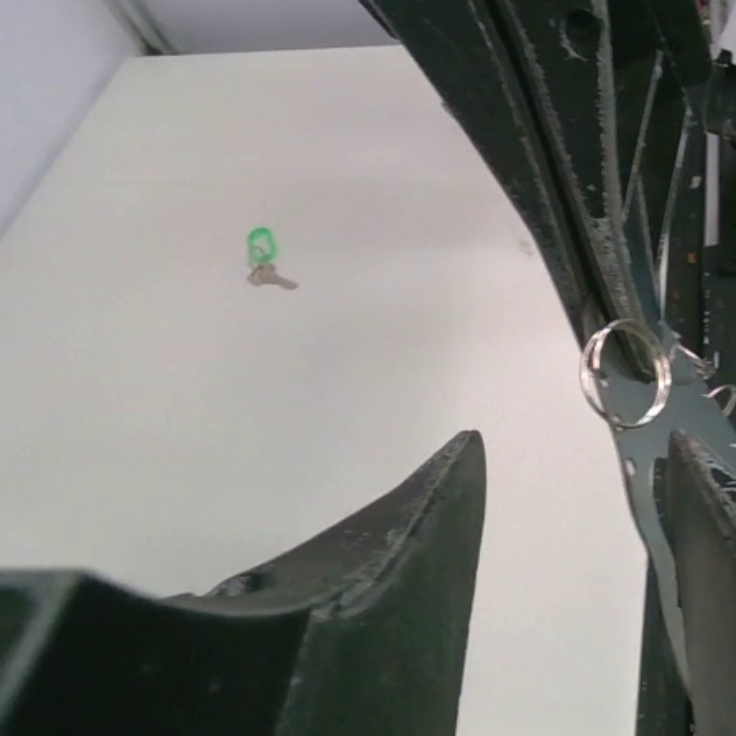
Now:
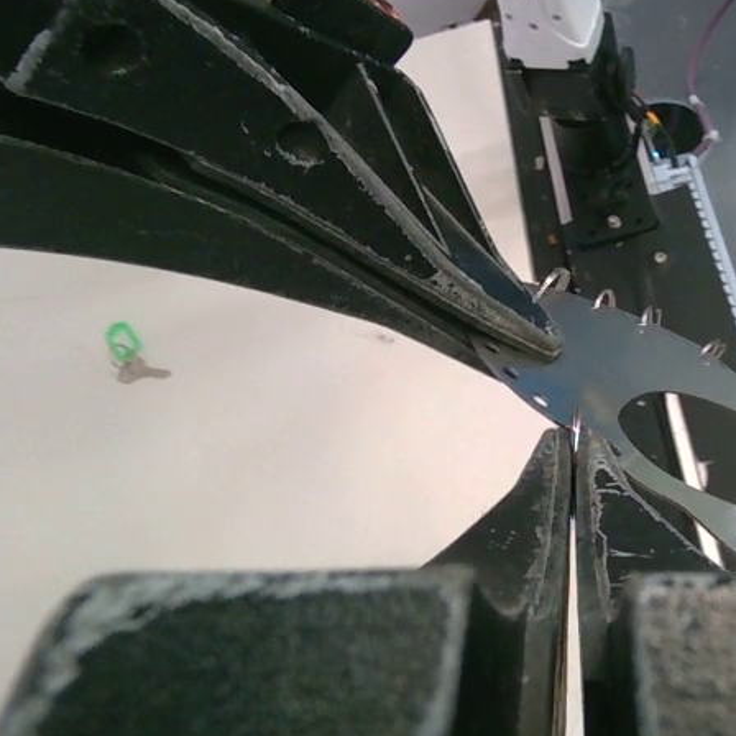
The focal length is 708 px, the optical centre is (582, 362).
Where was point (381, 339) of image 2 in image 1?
[503, 308]
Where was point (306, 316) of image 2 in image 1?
[436, 267]
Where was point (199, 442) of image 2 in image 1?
[307, 358]
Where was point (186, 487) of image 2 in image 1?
[284, 396]
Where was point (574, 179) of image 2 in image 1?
[729, 206]
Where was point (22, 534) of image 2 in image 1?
[125, 397]
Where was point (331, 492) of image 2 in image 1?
[418, 439]
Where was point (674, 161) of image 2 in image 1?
out of view
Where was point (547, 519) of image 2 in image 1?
on the gripper
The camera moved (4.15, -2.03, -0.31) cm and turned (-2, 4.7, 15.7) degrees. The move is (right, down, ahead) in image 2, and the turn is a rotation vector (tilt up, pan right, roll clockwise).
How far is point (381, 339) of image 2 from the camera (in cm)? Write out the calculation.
Match in image 1: (503, 308)
Lens distortion: small
Corrected for the turn = (503, 308) rotated by (2, -4.7, -15.7) degrees = (429, 314)
Shift in x = 429 - 381 = 48 px
Pixels from centre = 429 - 582 = -153 px
Depth = (focal length · move right - pixels from centre · move ahead) / shift = (708 · 4.15 - (-153) · (-0.31)) / 48 = (2938.2 - 47.43) / 48 = 2890.77 / 48 = 60.2 cm
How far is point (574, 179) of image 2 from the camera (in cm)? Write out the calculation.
Match in image 1: (729, 206)
Lens distortion: small
Corrected for the turn = (729, 206) rotated by (2, -4.7, -15.7) degrees = (620, 156)
Shift in x = 620 - 574 = 46 px
Pixels from centre = 620 - 582 = 38 px
Depth = (focal length · move right - pixels from centre · move ahead) / shift = (708 · 4.15 - 38 · (-0.31)) / 46 = (2938.2 - (-11.78)) / 46 = 2949.98 / 46 = 64.1 cm
